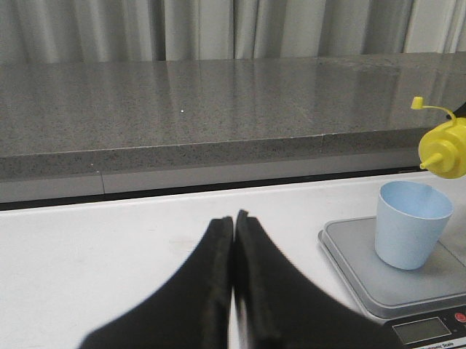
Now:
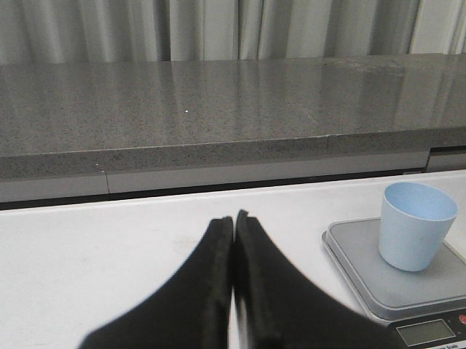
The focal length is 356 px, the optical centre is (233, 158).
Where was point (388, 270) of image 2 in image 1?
[384, 269]
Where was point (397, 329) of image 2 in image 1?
[393, 327]
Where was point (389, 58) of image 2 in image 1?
[384, 57]
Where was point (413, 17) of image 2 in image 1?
[407, 17]
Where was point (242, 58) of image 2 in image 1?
[238, 57]
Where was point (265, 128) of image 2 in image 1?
[261, 127]
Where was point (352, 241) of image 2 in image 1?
[348, 239]
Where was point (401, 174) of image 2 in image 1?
[396, 172]
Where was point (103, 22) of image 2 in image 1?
[97, 22]
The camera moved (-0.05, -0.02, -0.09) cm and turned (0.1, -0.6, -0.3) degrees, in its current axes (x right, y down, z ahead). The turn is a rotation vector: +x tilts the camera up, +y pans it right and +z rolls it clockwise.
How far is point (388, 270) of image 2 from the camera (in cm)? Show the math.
In image 1: (384, 269)
Lens distortion: small
Without the rotation = (384, 269) rotated by (-0.1, 0.6, 0.3) degrees = (388, 271)
Parallax in y = 271 - 270 = 1 px, too small to triangulate
Estimated depth: about 41.1 cm
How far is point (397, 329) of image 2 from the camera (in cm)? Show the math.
In image 1: (393, 327)
Lens distortion: small
Without the rotation = (393, 327) rotated by (-0.1, 0.6, 0.3) degrees = (397, 329)
Parallax in x = 397 - 397 = 0 px, too small to triangulate
Estimated depth: about 35.9 cm
